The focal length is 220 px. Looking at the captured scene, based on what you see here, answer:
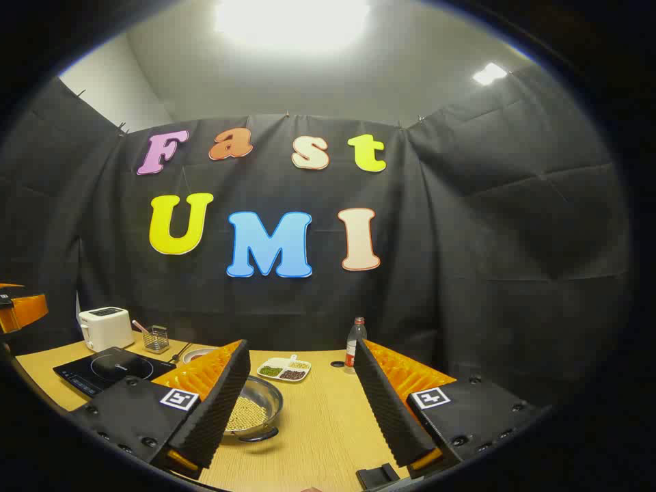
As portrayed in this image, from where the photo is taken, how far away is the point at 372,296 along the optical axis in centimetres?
92.0

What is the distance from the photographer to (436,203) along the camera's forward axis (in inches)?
35.53

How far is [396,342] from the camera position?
0.869m

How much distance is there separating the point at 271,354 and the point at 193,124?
57.18 inches

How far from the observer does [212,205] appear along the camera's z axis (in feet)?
2.840

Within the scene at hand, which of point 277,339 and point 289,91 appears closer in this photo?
point 277,339

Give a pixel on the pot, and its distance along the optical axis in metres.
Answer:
[254, 408], 0.369 metres

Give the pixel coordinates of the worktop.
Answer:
[327, 424]

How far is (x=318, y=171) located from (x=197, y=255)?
700 mm

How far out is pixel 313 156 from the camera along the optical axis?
3.329 ft

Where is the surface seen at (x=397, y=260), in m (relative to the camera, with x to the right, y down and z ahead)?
(0.309, 0.072, 0.941)

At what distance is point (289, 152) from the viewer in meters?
0.995

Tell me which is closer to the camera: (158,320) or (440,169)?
(158,320)

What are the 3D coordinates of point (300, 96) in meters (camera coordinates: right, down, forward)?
(-0.202, -1.592, 1.590)

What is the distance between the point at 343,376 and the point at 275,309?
0.409 metres

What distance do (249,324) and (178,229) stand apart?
57.1cm

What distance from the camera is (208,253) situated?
32.49 inches

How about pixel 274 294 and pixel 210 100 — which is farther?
pixel 210 100

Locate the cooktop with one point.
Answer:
(102, 370)

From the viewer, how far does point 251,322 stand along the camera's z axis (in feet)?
2.653
